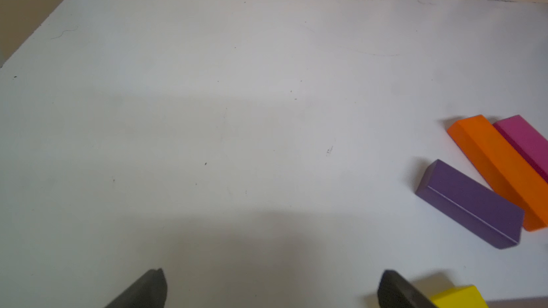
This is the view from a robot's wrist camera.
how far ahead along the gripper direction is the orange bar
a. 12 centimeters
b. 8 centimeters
b
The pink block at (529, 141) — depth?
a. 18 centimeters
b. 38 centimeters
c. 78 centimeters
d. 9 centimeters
a
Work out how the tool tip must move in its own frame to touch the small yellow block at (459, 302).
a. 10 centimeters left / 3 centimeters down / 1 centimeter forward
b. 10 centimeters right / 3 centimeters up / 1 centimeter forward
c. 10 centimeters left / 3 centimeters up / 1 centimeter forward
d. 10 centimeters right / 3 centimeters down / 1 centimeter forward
d
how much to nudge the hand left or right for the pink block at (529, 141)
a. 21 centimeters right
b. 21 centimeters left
a
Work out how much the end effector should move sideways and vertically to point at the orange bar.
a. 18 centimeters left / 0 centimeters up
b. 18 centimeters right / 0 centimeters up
b
